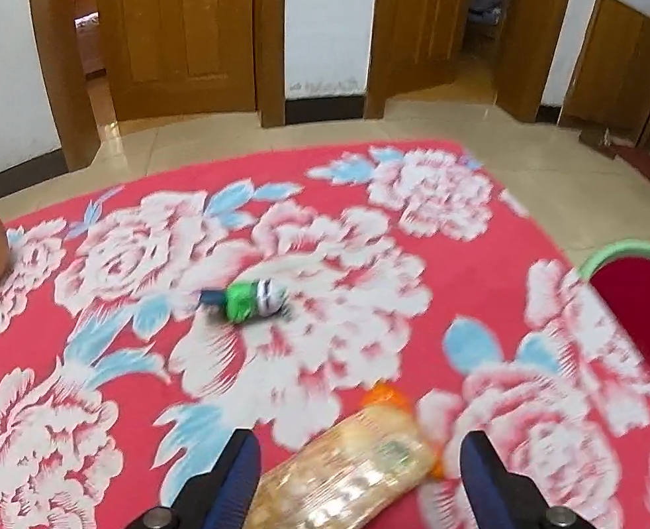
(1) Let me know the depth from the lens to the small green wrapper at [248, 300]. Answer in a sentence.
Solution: The small green wrapper at [248, 300] is at a depth of 0.208m.
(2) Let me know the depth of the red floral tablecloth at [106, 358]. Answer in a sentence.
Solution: The red floral tablecloth at [106, 358] is at a depth of 0.202m.
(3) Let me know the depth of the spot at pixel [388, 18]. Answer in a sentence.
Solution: The spot at pixel [388, 18] is at a depth of 1.469m.
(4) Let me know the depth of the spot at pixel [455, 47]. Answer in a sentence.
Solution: The spot at pixel [455, 47] is at a depth of 2.161m.
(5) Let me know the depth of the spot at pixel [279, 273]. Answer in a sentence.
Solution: The spot at pixel [279, 273] is at a depth of 0.250m.
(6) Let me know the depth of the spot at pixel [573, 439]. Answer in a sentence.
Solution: The spot at pixel [573, 439] is at a depth of 0.164m.
